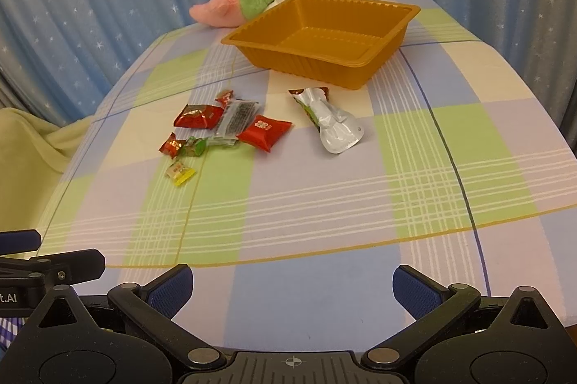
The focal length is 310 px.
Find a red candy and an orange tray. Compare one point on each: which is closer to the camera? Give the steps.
Red candy: pixel (265, 131), depth ≈ 35.4 cm
Orange tray: pixel (329, 38), depth ≈ 51.4 cm
Compare the depths: 35.4 < 51.4
Closer to the camera: red candy
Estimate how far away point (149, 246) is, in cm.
32.3
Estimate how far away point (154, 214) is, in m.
0.353
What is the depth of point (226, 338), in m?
0.239
